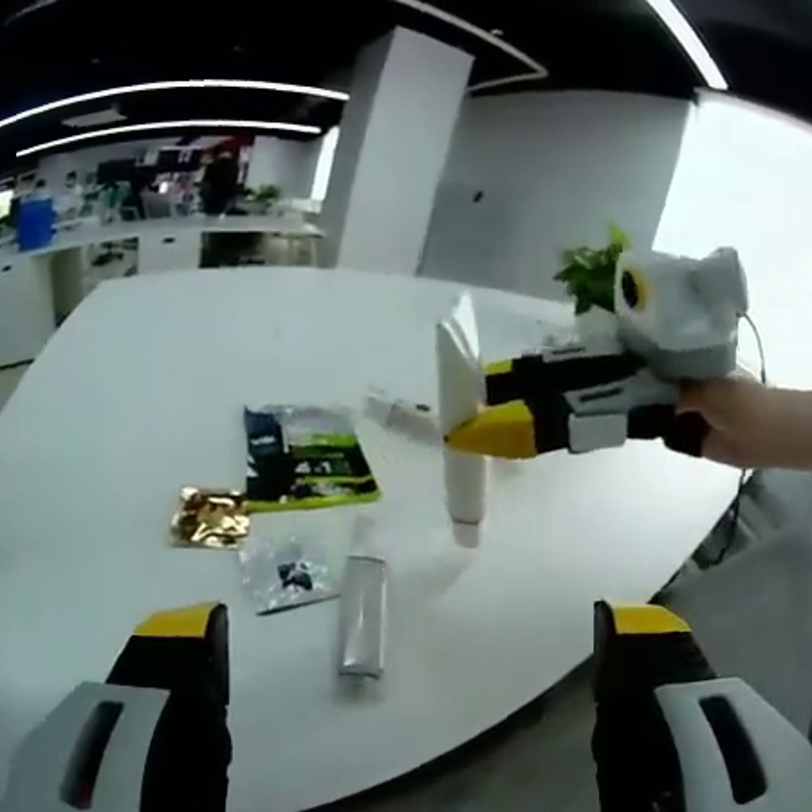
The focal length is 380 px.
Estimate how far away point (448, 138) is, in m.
2.174
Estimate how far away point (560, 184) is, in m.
2.140
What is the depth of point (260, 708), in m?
0.171
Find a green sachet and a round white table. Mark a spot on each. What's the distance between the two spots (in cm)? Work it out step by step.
Green sachet: pixel (307, 455), depth ≈ 36.1 cm
Round white table: pixel (110, 415), depth ≈ 34.0 cm
Gap across the image ≈ 24.2 cm
Depth gap = 36.1 − 34.0 = 2.1 cm
Distance = √(gap across the image² + depth gap²) = √(24.2² + 2.1²) = 24.3 cm
